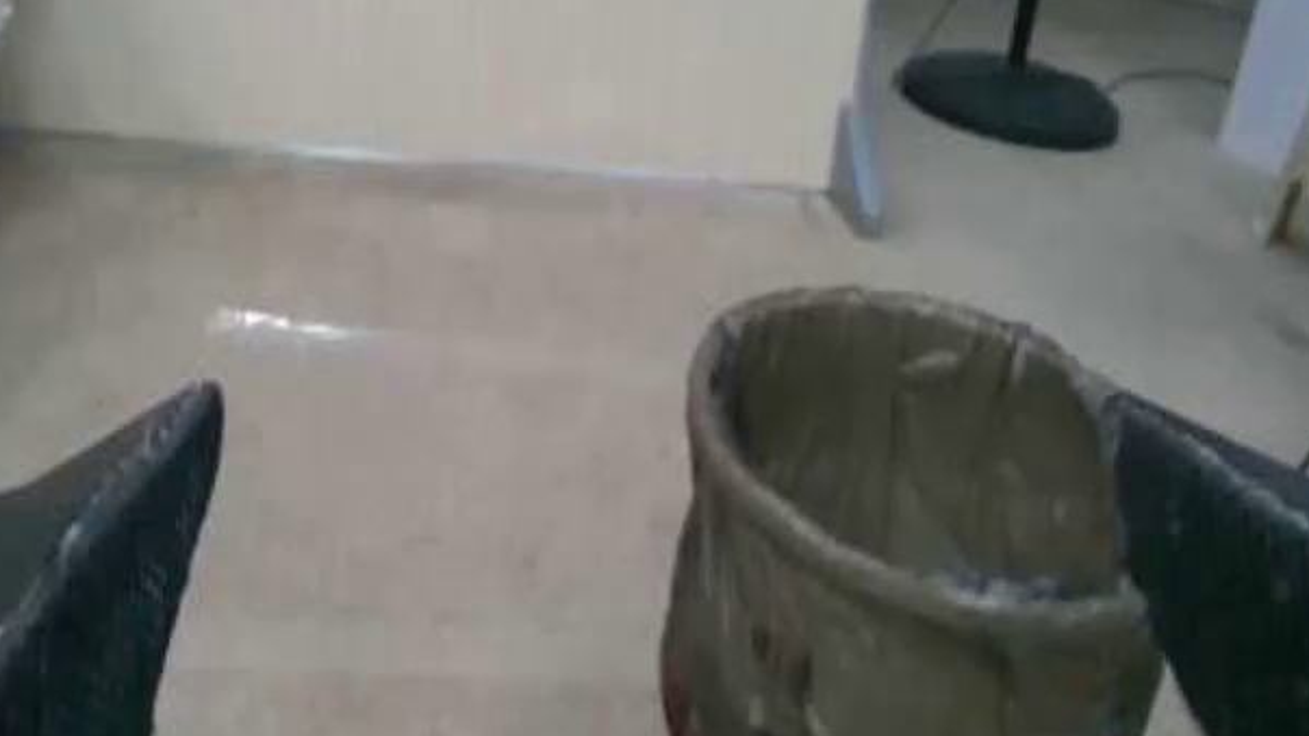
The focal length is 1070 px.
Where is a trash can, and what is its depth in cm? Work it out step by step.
Location: (901, 676)
Edge pixels: (662, 663), (1148, 714)
Span in the image = √((1148 − 662)² + (714 − 663)²) = 489 px
True span ≈ 22.0 cm
Distance = focal length × true span ÷ span in the image = 1070 × 22.0 ÷ 489 = 48.1 cm
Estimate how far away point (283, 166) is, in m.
1.413
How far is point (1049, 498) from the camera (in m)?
0.589
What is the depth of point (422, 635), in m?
0.786
